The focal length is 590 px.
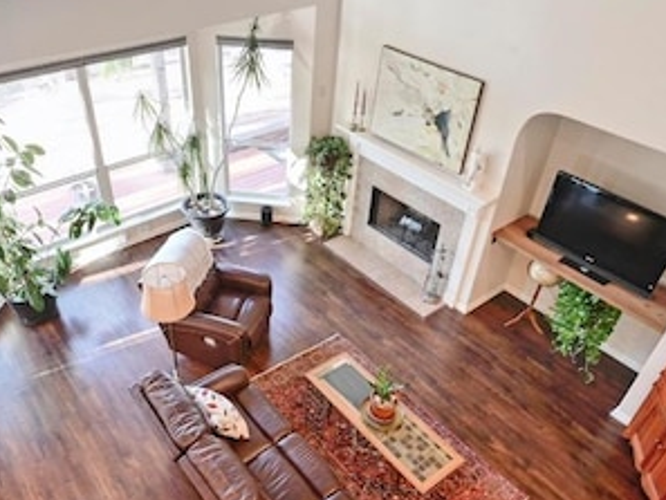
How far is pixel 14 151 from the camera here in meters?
5.69

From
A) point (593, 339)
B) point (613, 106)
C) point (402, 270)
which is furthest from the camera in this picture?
point (402, 270)

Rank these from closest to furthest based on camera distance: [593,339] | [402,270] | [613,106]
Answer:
[613,106] → [593,339] → [402,270]

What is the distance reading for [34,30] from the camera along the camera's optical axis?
195 inches

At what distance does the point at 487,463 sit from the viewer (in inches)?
207

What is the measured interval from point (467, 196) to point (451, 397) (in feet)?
6.61

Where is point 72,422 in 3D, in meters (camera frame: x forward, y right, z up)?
(5.15, -2.42, -1.60)

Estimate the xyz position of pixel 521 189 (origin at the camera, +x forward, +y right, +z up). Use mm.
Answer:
(6331, 1910, 608)

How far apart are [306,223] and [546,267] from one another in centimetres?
309

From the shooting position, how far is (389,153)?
22.0 ft

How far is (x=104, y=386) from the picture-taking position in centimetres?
552

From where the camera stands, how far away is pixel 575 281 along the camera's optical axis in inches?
233

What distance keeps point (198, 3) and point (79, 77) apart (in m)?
1.47

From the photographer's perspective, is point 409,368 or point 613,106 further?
point 409,368

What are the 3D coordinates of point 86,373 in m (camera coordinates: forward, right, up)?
(5.63, -2.49, -1.25)

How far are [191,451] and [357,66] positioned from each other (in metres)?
4.66

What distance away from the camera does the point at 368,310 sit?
6.74 meters

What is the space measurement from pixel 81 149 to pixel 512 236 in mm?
4811

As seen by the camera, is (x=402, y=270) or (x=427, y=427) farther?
(x=402, y=270)

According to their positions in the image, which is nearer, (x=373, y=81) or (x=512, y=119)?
(x=512, y=119)

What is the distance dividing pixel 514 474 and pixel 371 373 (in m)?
1.58

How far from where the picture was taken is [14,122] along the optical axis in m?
5.83

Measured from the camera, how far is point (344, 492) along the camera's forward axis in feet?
14.7
